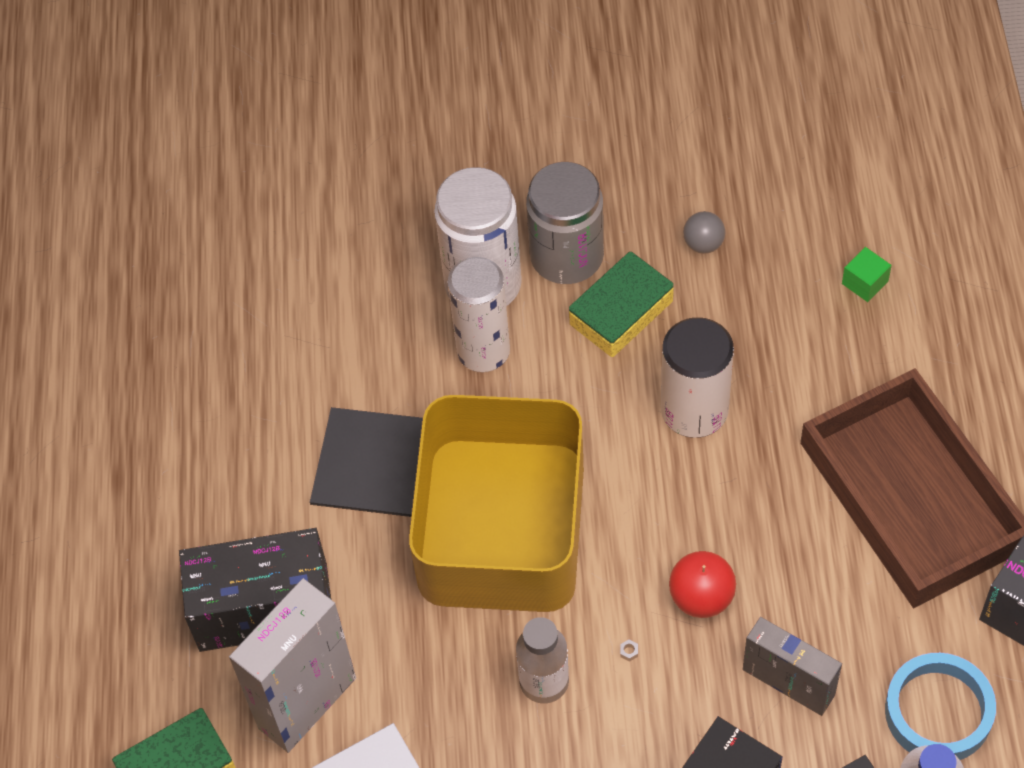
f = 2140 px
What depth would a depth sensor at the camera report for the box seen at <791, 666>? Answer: I'd say 1.88 meters.
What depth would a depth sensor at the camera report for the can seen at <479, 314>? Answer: I'd say 2.03 meters.
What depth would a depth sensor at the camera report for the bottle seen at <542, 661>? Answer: I'd say 1.87 meters.
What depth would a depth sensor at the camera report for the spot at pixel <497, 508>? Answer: I'd say 2.04 meters.
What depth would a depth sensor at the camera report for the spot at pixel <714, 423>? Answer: I'd say 2.06 meters.
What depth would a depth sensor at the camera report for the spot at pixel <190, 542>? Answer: I'd say 2.04 meters.
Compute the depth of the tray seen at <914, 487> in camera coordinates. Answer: That's 2.03 meters.
